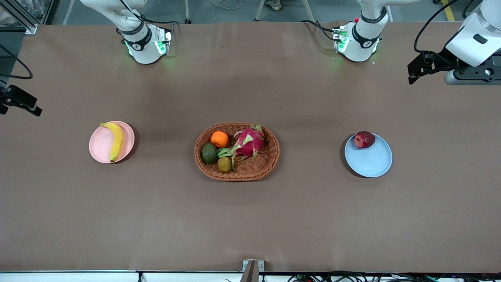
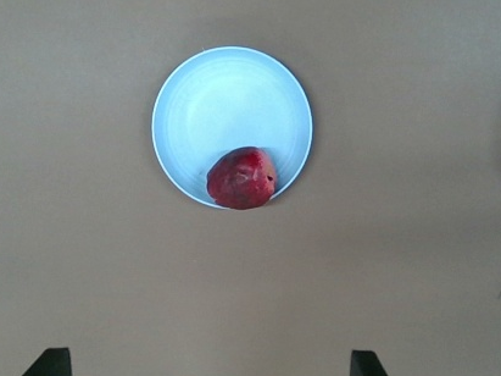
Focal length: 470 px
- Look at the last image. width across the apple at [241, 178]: 8.5 centimeters
